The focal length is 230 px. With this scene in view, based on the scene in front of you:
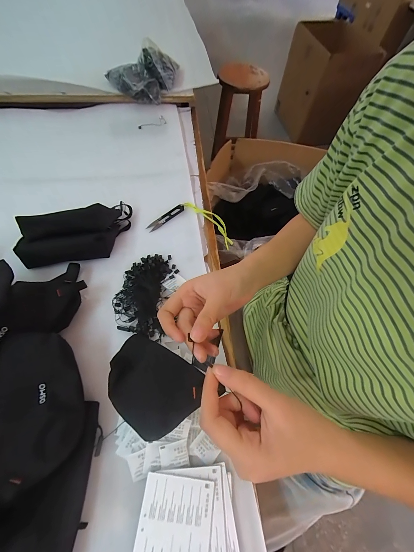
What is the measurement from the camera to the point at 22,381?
0.31m

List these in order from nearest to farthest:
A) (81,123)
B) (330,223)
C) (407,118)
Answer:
1. (407,118)
2. (330,223)
3. (81,123)

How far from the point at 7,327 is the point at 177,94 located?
31.78 inches

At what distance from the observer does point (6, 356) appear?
1.060 ft

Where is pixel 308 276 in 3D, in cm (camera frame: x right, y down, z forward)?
(13.7, 0.1, 31.1)

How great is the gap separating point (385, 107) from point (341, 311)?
7.39 inches

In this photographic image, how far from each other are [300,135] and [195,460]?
86.54 inches

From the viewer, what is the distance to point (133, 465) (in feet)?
1.04

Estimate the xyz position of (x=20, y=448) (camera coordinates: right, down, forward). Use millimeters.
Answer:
(-220, 203, 274)

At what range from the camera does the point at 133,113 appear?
0.71 meters

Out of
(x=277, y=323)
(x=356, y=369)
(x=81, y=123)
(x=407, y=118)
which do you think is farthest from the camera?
(x=81, y=123)

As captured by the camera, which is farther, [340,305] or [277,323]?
[277,323]

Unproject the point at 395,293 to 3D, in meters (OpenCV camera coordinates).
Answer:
(0.162, 0.015, 0.199)

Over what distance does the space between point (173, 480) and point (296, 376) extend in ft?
0.71

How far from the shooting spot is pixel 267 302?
0.43 m

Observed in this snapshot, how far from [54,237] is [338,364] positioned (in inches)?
20.32

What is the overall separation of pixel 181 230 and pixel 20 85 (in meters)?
0.65

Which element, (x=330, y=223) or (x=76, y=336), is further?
(x=76, y=336)

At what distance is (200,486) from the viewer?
1.012 ft

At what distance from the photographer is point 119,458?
328mm

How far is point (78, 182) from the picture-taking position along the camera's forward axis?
0.59 meters

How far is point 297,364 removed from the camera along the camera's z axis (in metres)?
0.34

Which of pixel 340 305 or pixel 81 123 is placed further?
pixel 81 123
